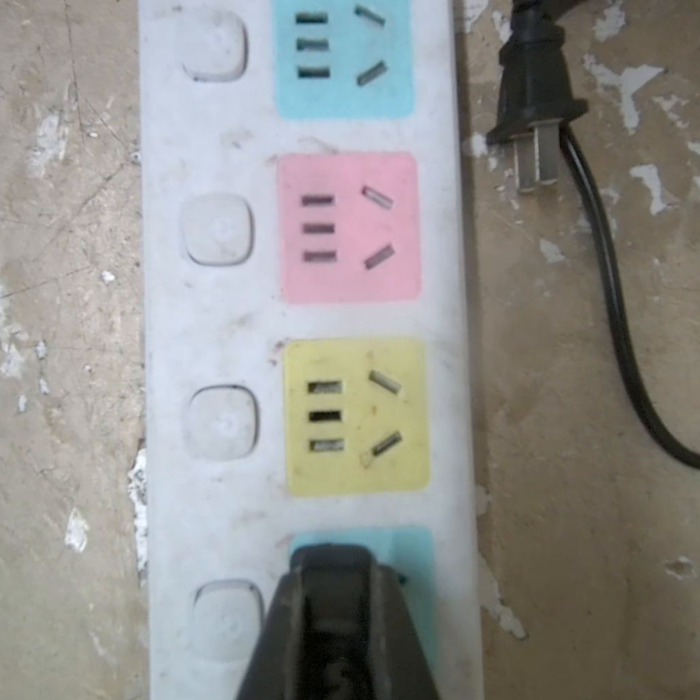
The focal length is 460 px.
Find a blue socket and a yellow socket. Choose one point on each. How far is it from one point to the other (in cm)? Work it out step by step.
Blue socket: pixel (341, 47), depth ≈ 11.7 cm
Yellow socket: pixel (355, 418), depth ≈ 10.9 cm
Difference in the image plane ≈ 8.6 cm
Depth difference = 11.7 − 10.9 = 0.8 cm
Distance = √(difference in the image plane² + depth difference²) = √(8.6² + 0.8²) = 8.6 cm
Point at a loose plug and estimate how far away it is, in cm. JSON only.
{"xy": [533, 104], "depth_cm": 12.1}
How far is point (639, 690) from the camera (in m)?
0.141
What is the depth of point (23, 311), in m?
0.135
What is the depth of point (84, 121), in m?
0.138
